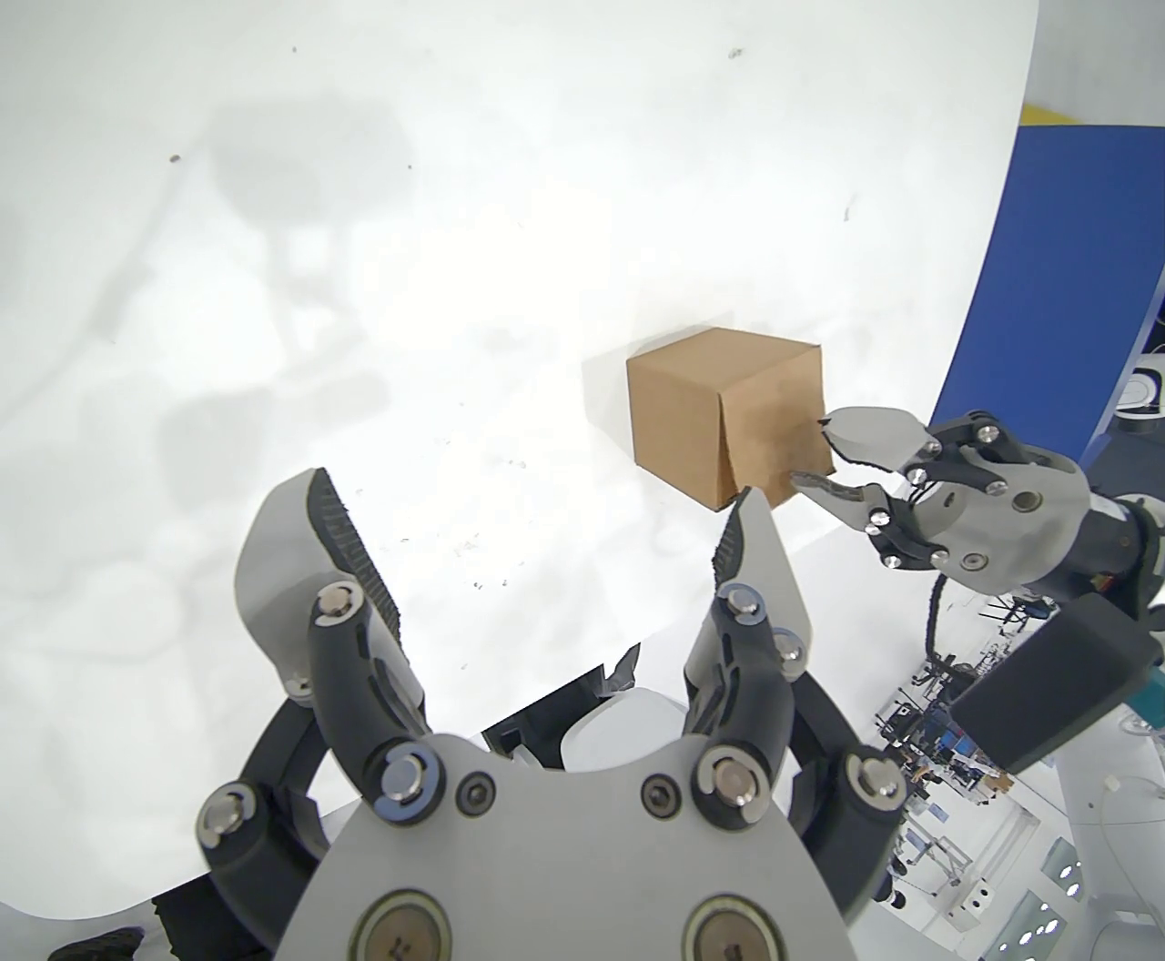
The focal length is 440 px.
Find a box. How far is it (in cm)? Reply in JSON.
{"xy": [725, 409], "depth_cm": 22.5}
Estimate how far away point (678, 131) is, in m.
0.232
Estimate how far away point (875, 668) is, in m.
4.157
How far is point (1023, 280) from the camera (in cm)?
68.6
